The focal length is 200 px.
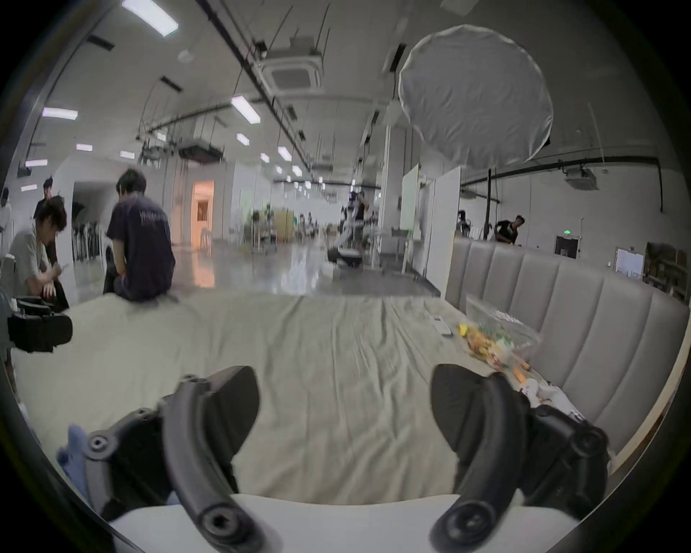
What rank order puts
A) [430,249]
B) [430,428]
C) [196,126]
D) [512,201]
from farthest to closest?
[512,201] → [196,126] → [430,249] → [430,428]

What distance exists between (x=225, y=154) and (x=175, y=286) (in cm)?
733.8

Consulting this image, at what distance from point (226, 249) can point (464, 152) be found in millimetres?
6052

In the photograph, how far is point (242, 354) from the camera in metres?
0.488

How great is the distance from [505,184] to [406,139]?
171.32 inches

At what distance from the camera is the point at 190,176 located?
215.97 inches

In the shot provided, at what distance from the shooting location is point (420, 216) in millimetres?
3804

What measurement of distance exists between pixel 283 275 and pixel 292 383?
3071 mm

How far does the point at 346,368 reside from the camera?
19.25 inches

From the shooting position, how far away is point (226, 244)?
5988 mm

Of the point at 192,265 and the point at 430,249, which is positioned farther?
the point at 192,265

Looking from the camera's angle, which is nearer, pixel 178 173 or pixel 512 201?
pixel 178 173

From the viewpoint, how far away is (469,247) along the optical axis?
836 mm

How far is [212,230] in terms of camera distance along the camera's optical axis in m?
6.062

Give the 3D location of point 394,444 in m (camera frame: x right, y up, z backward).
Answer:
(0.085, -0.295, -0.274)

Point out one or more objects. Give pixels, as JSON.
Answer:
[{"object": "blue shirt", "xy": [72, 449]}]

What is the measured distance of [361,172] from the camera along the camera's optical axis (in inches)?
265.42

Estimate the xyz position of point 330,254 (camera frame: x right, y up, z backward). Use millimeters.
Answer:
(-299, 446, -4060)
